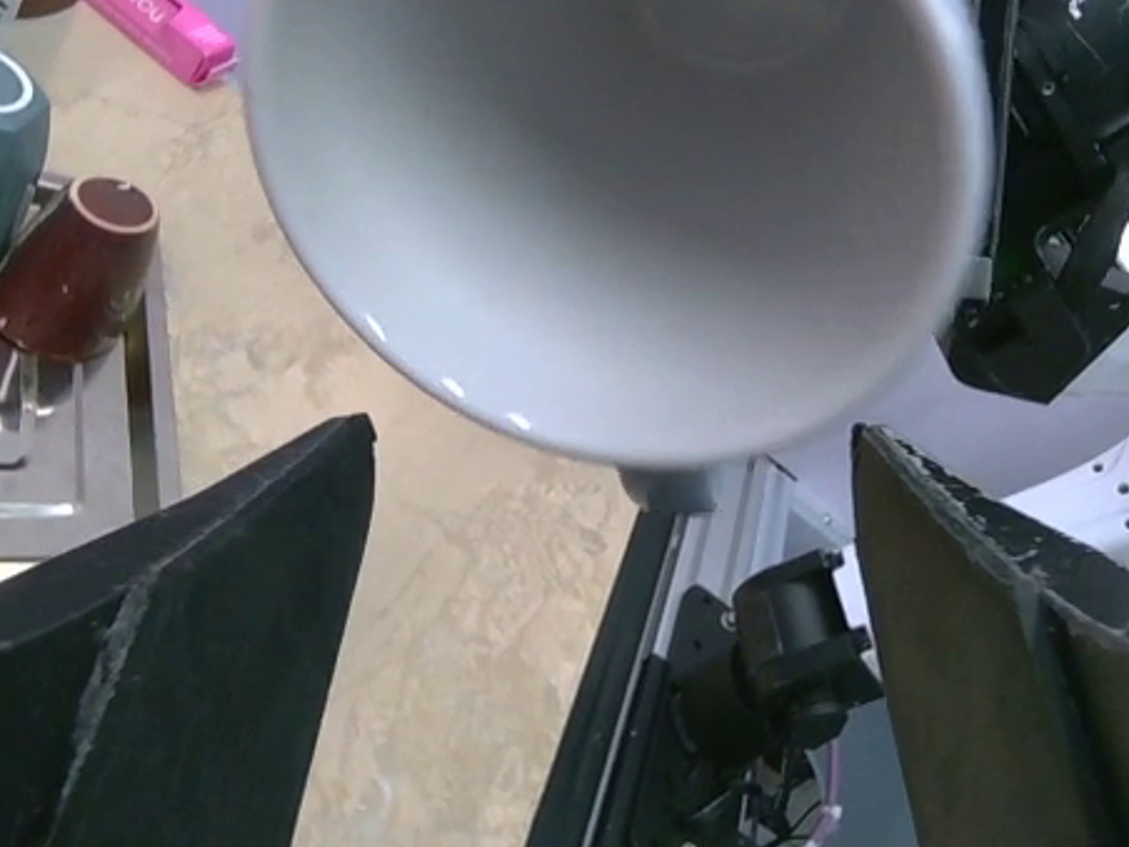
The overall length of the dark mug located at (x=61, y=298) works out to 102 millimeters.
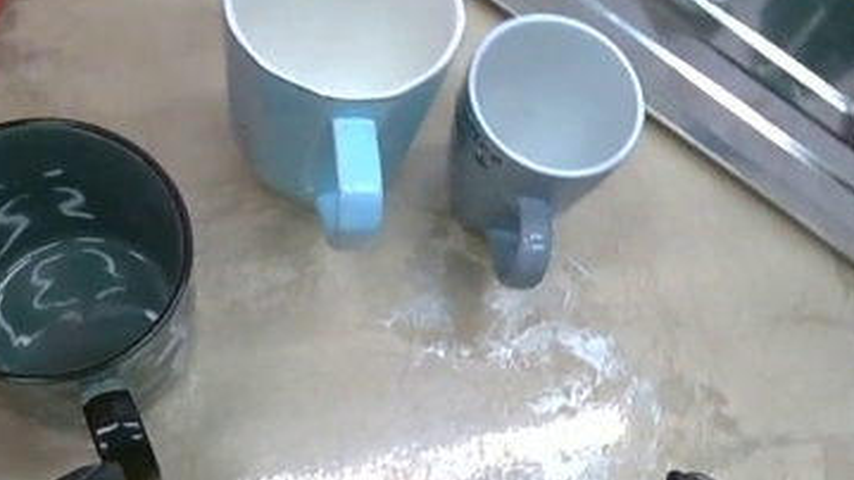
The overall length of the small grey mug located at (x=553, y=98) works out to 98 millimeters.
